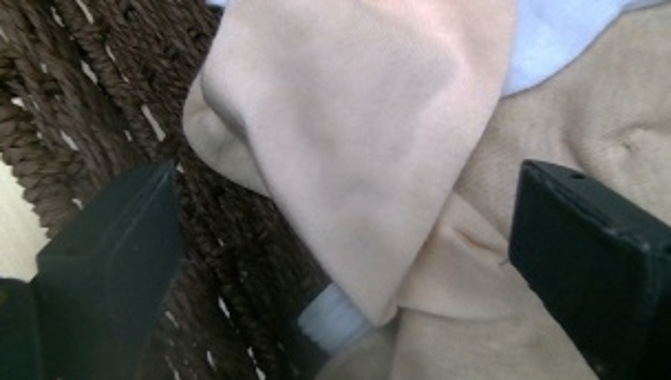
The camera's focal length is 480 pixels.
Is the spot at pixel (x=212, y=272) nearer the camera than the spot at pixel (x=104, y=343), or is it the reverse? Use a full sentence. Comparing the spot at pixel (x=212, y=272) with the spot at pixel (x=104, y=343), the nearer to the camera is the spot at pixel (x=104, y=343).
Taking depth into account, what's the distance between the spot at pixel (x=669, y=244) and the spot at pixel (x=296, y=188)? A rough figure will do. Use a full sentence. The vector from the spot at pixel (x=669, y=244) to the spot at pixel (x=296, y=188) has a length of 86 mm.
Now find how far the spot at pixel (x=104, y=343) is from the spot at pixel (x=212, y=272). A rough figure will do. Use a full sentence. The spot at pixel (x=212, y=272) and the spot at pixel (x=104, y=343) are 106 mm apart.
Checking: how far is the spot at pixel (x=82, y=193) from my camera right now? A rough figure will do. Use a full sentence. Along the camera's viewing axis, the spot at pixel (x=82, y=193) is 123 mm out.
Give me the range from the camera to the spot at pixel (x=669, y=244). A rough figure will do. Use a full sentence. The spot at pixel (x=669, y=244) appears at a camera distance of 68 mm.
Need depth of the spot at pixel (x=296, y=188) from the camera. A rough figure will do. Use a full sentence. From where the picture was taken, the spot at pixel (x=296, y=188) is about 133 mm away.
